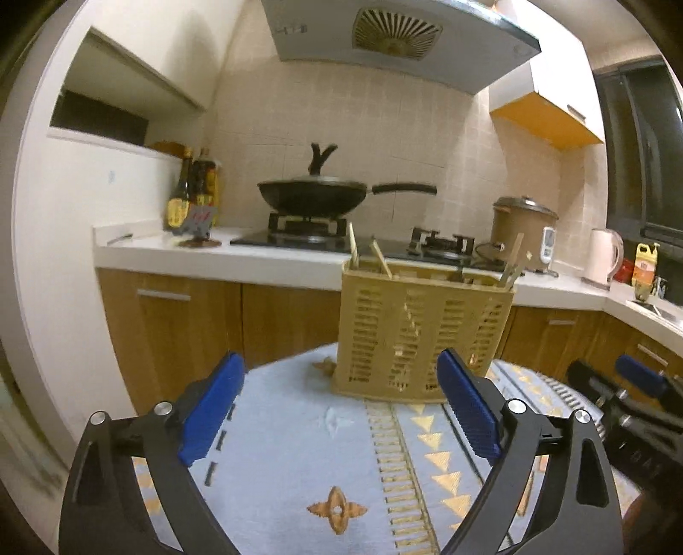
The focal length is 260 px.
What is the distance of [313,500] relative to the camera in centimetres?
14.8

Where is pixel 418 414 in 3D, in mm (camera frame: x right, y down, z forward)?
(83, 143, 253)

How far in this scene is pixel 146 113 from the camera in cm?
69.0

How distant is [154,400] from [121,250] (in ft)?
1.318

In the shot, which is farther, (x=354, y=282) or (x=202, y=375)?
(x=202, y=375)

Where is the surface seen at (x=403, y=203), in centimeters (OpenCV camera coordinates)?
(24.7, -31.8, 99.6)

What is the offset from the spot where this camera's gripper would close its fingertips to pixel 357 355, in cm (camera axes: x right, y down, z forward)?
(1.7, 4.1, 13.4)

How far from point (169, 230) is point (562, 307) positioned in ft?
3.763

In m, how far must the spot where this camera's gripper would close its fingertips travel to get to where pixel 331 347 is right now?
0.268

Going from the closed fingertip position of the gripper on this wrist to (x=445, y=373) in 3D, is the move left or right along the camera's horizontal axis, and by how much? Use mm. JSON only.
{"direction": "right", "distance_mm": 43}

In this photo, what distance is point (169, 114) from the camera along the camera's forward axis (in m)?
0.760

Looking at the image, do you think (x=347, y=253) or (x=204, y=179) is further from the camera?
(x=204, y=179)

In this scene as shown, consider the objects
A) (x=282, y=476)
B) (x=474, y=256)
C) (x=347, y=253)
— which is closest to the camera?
(x=282, y=476)

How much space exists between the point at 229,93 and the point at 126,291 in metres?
0.901

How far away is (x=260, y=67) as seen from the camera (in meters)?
0.796

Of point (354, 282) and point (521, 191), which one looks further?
point (521, 191)

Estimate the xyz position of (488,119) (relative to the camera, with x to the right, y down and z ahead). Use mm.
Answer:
(682, -760, 904)

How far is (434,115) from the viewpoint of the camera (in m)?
0.899

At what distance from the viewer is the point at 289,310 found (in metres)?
0.469

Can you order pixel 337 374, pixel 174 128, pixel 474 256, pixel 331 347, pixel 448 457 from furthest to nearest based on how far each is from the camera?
pixel 174 128, pixel 474 256, pixel 331 347, pixel 337 374, pixel 448 457

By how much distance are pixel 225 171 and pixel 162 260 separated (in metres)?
0.651

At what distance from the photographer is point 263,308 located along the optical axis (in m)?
0.467

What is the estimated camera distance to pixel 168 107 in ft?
2.274

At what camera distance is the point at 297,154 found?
3.021 feet

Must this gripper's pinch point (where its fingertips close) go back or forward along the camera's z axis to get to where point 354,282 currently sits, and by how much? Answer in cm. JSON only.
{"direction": "forward", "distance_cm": 11.0}

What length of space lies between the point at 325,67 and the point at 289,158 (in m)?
0.445

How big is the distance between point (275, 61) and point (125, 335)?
1142mm
